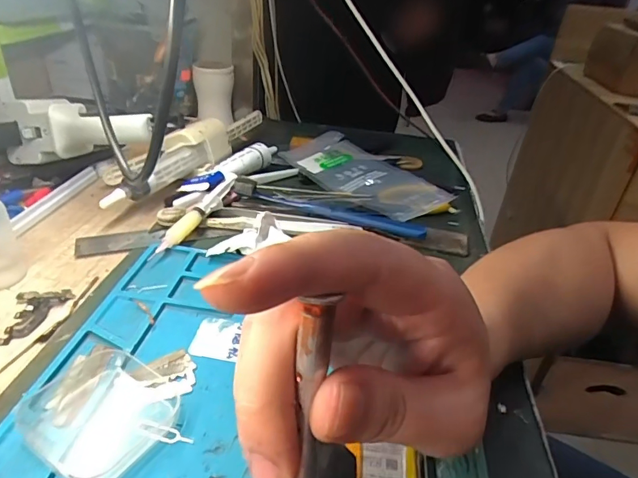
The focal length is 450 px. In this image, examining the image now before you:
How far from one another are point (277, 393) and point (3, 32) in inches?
19.56

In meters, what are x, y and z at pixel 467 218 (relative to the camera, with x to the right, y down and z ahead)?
(0.148, -0.021, 0.453)

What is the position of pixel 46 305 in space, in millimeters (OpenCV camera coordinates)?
(-187, 46, 308)

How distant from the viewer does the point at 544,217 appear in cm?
105.5

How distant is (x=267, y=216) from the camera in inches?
15.66

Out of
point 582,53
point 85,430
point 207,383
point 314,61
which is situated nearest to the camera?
point 85,430

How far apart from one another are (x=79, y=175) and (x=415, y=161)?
0.367m

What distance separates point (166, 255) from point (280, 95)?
0.361m

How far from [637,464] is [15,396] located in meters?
1.334

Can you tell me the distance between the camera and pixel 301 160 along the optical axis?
1.638 feet

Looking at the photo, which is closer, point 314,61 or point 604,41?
point 314,61

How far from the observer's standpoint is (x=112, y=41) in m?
0.537

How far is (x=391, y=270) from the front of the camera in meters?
0.124

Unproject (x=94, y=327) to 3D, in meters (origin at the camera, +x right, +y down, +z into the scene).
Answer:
(-0.144, 0.057, 0.289)

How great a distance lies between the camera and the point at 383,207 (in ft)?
1.437

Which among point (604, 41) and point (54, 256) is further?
point (604, 41)

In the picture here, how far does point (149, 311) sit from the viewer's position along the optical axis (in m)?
0.305

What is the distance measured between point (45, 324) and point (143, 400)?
10.3cm

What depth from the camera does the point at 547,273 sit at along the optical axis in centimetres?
28.5

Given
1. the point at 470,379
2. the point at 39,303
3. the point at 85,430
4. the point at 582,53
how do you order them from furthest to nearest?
the point at 582,53 → the point at 39,303 → the point at 85,430 → the point at 470,379

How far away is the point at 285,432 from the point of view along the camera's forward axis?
0.392 ft
